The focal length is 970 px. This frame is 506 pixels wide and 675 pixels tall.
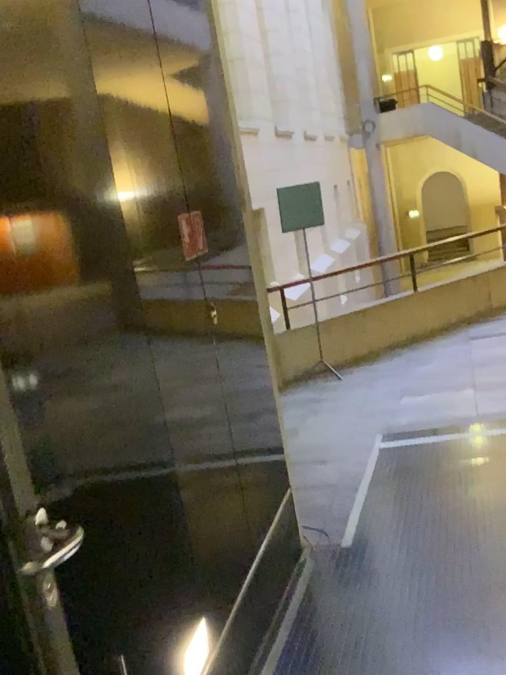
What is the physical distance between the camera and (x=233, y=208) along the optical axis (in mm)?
4282

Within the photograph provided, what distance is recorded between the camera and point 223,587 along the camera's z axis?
3.23 m

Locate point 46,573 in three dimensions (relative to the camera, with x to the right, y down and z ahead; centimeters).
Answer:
(-31, 36, 144)

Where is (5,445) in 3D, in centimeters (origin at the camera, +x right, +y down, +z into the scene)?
(-36, 16, 140)

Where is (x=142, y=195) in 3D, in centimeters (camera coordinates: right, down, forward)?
(-37, -47, 328)

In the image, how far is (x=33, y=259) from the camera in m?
2.16

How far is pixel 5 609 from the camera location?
1442 millimetres

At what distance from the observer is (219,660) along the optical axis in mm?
3128

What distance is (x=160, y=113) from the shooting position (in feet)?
11.1

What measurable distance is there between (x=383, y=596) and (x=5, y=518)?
2607 mm

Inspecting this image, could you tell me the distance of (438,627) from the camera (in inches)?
133

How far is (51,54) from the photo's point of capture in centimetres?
240

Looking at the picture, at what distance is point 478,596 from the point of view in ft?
11.7
